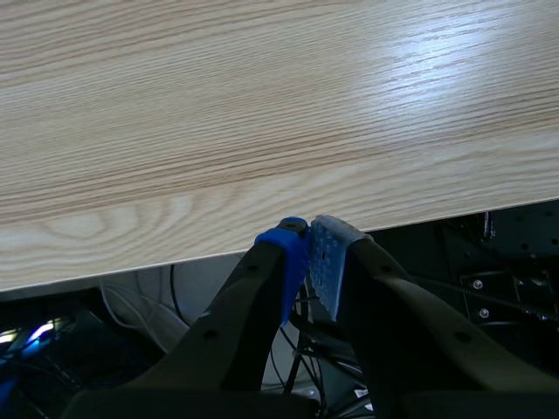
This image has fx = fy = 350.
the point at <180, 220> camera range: 0.181 m
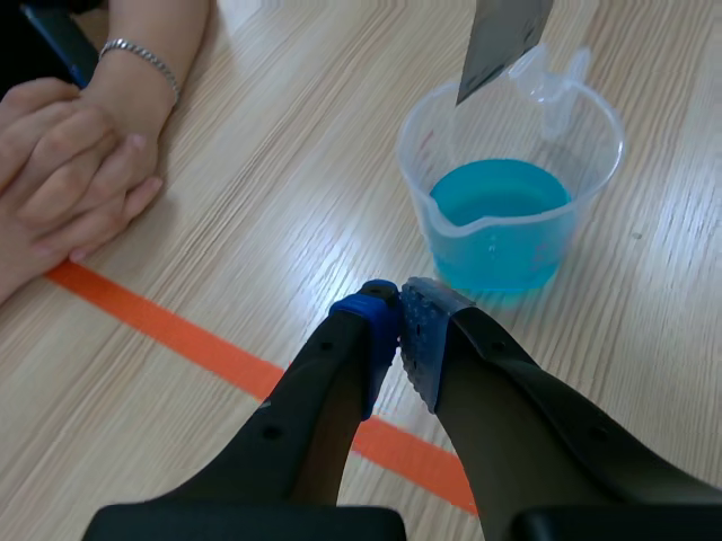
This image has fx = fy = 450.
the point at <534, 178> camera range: 0.247 m
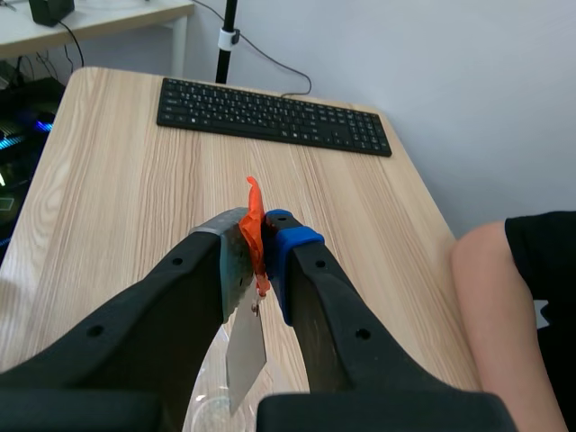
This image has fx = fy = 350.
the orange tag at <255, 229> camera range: 0.115 m
